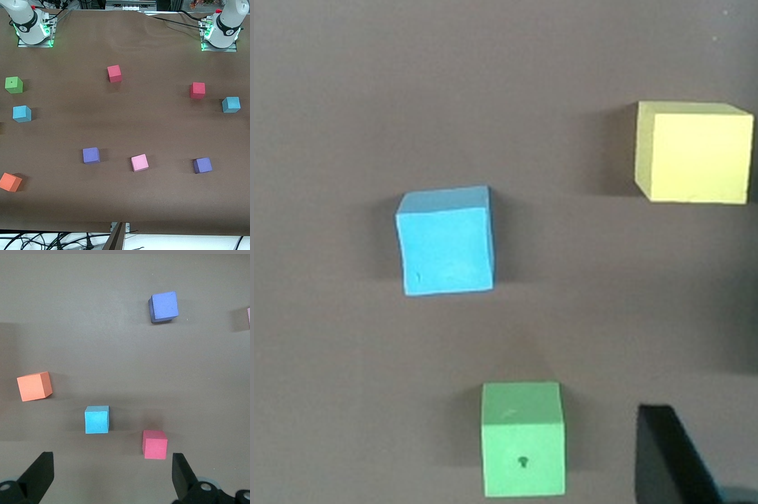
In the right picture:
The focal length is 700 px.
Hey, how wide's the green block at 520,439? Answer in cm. 6.2
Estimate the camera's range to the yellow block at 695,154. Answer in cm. 45.4
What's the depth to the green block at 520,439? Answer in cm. 51.2
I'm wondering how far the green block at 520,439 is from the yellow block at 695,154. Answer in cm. 24.3
